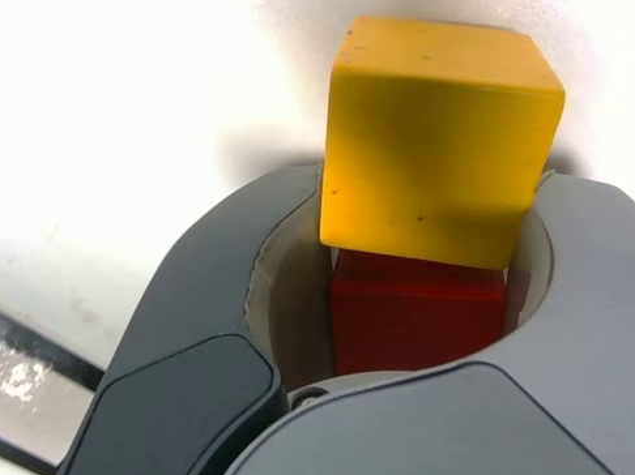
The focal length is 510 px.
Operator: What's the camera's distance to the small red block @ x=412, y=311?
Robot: 11.2 cm
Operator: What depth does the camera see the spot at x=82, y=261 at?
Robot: 18.2 cm
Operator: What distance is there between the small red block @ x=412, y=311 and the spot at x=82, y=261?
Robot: 12.5 cm
